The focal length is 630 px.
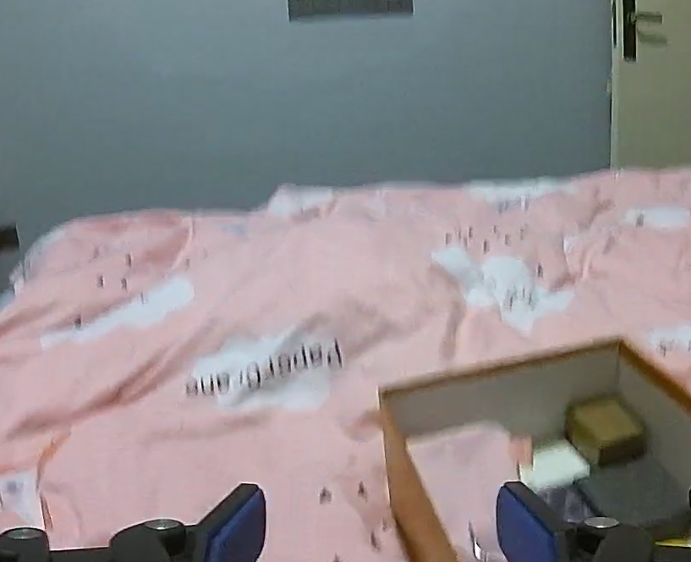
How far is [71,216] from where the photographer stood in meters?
2.106

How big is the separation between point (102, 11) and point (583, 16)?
1678 mm

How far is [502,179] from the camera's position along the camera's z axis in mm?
2253

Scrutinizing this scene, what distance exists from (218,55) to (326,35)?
1.198 ft

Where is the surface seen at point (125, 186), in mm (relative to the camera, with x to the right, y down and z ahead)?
(-764, -338, 2102)

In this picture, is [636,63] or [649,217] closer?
[649,217]

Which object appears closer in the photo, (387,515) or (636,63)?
(387,515)

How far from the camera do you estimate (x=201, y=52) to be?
200.4 cm

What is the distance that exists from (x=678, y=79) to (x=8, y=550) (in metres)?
2.563

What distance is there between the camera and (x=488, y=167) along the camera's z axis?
7.342 ft

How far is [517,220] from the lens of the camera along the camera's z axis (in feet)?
3.359

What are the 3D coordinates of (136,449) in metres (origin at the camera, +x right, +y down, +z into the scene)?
(-0.193, 0.150, 0.544)

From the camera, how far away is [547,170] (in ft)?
7.402

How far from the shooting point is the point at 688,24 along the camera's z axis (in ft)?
6.688

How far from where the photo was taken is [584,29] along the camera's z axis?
2.078 m

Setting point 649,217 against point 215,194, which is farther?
point 215,194

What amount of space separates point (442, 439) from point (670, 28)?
87.69 inches

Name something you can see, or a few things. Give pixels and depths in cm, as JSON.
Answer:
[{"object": "bed", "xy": [179, 323], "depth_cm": 72.7}, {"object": "open box", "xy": [425, 501], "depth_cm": 35.8}, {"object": "tan box", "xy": [606, 429], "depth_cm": 47.0}, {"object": "white box", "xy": [560, 463], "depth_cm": 48.5}, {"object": "dark grey box", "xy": [636, 497], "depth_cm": 42.2}]
